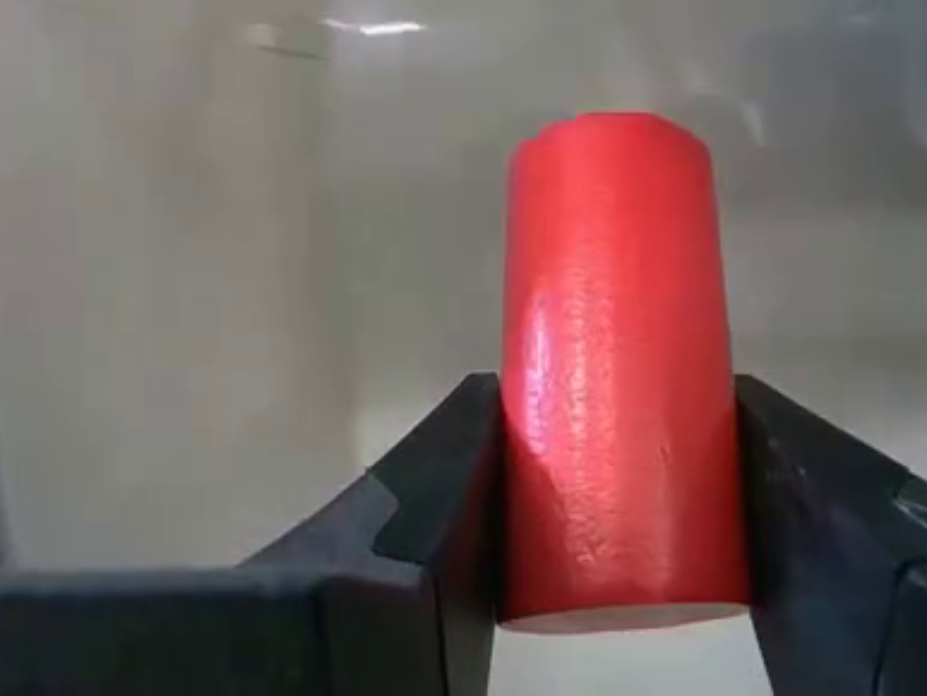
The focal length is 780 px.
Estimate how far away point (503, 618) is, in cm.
8.0
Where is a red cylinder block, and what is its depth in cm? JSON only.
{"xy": [625, 536], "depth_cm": 7.4}
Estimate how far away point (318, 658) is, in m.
0.040
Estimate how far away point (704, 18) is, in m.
0.143
